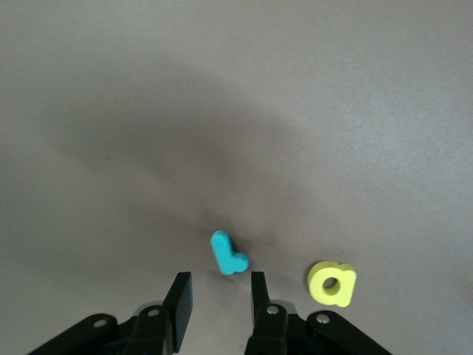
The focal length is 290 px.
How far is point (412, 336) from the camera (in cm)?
17.3
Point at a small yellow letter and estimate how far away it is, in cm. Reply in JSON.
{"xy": [338, 293], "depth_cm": 16.6}
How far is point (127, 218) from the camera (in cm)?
17.2
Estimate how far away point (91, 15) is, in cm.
14.9
